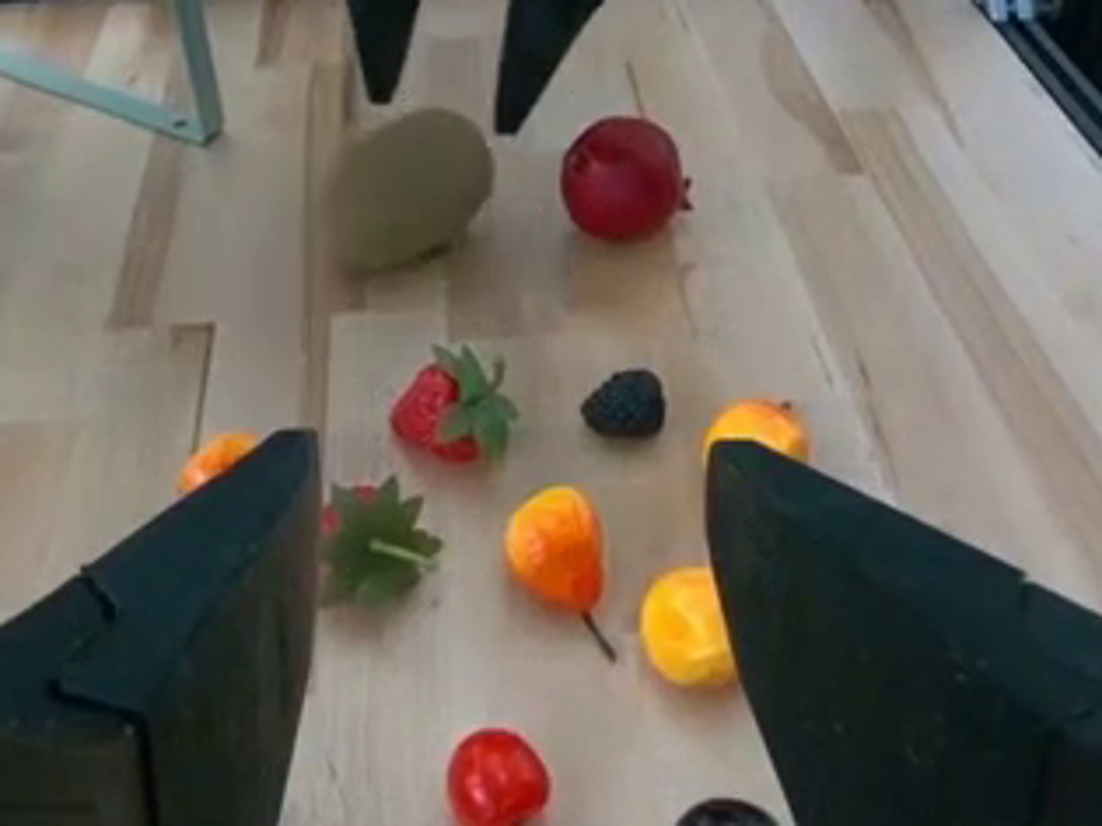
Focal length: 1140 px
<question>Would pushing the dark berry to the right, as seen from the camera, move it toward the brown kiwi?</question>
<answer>no</answer>
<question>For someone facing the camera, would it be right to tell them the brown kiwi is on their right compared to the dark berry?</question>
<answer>yes</answer>
